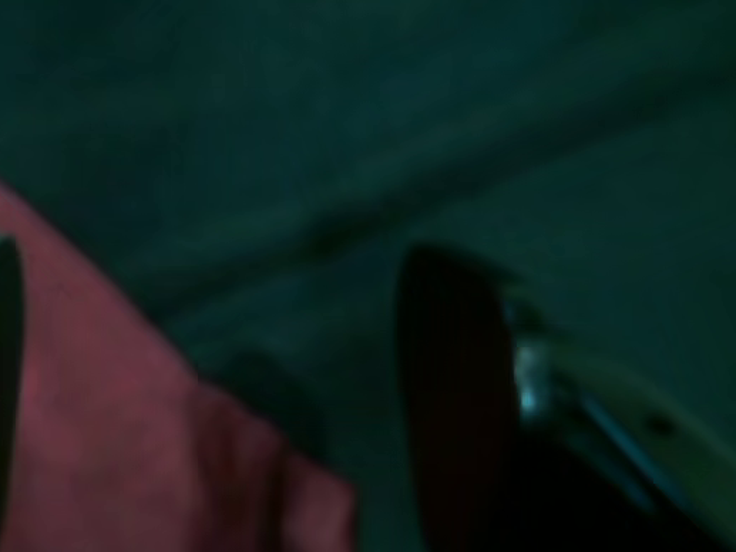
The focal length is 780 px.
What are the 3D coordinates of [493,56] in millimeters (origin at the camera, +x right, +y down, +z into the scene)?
(28, -52, 204)

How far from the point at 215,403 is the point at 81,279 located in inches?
1.93

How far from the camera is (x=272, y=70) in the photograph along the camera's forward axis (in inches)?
8.09

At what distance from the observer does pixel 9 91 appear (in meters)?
0.207

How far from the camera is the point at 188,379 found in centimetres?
19.2

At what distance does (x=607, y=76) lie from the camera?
202 millimetres

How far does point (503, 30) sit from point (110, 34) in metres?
0.100

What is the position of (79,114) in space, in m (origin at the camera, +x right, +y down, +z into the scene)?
(-0.078, -0.044, 0.205)

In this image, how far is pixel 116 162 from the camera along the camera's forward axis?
203 mm

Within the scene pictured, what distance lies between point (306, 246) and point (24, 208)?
0.078m

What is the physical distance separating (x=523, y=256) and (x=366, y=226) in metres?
0.037

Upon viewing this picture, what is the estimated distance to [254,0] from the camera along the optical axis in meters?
0.208

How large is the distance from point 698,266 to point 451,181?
0.187 feet

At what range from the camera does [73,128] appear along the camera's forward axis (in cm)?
20.5

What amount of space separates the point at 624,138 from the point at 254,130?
87 millimetres

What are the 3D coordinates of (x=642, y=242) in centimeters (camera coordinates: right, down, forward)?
(6.0, -0.7, 19.6)

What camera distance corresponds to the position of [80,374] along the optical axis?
19.3 centimetres

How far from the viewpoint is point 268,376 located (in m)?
0.192
